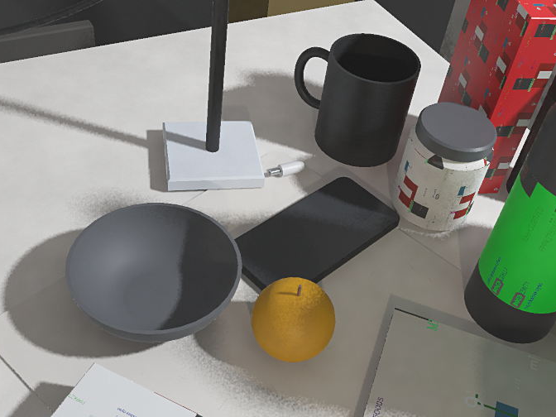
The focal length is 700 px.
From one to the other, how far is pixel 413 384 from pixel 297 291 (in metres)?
0.111

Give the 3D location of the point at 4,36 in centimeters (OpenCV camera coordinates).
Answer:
(-61.3, -38.5, 157.7)

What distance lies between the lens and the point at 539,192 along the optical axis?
1.531 ft

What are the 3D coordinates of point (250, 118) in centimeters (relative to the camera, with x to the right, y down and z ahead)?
(-2.9, -9.4, 73.1)

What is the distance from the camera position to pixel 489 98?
61.7 cm

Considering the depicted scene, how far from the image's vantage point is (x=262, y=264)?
0.575 metres

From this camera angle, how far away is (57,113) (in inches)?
27.60

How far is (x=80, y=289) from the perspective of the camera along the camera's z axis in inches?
20.27

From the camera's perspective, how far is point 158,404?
0.444 meters

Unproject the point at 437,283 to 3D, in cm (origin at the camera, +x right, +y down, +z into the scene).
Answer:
(13.6, 6.4, 59.2)

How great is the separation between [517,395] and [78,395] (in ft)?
1.016

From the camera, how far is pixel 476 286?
558 mm

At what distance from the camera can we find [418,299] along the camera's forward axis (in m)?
0.576

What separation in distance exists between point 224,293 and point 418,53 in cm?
47.6

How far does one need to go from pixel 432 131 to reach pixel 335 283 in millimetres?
151

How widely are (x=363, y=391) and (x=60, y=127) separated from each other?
39.1 cm

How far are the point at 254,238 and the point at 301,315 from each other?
0.414 ft

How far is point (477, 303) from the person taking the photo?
1.829ft
